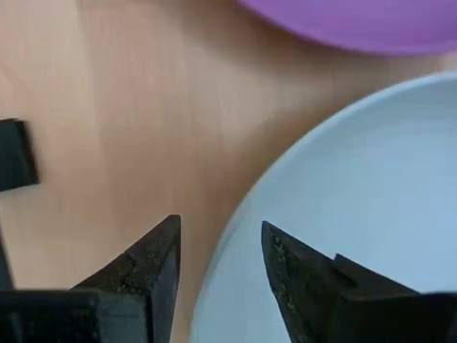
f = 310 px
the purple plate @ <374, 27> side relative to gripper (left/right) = right
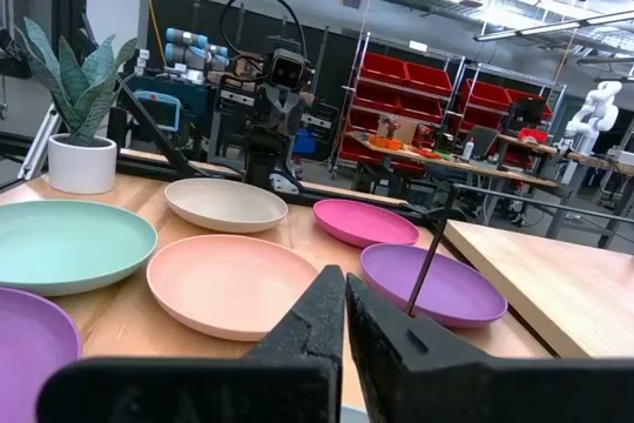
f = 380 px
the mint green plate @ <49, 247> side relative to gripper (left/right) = left
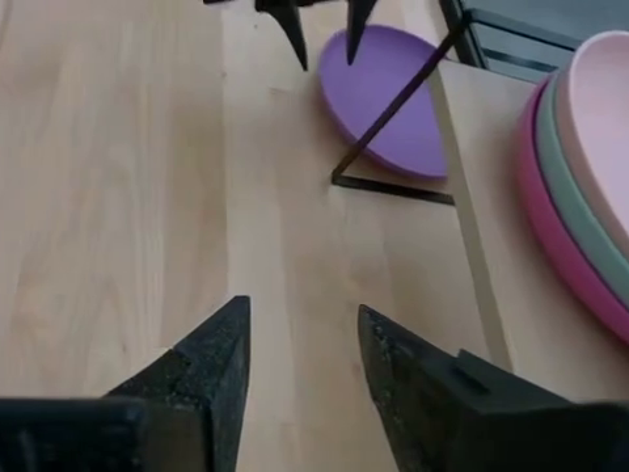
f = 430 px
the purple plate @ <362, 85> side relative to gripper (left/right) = right
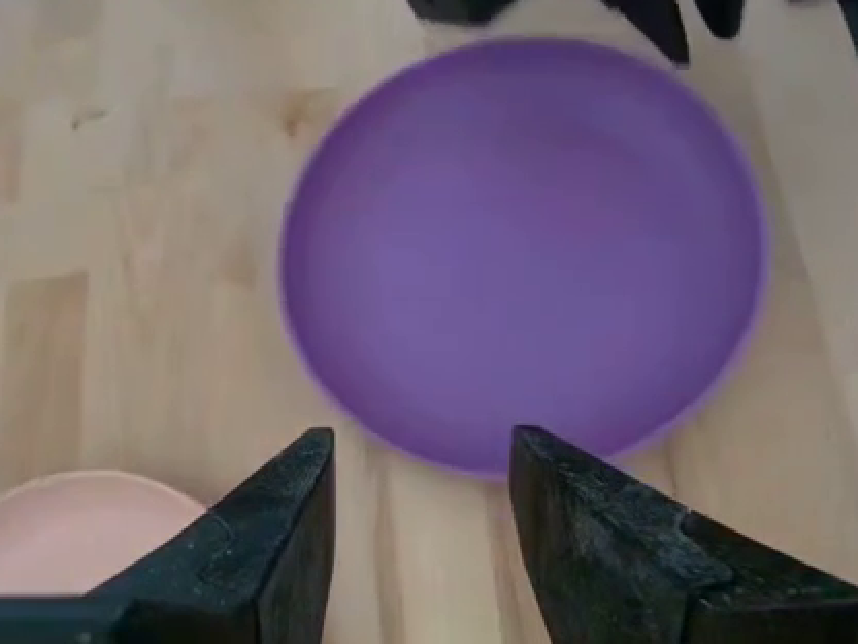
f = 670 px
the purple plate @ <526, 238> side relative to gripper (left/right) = right
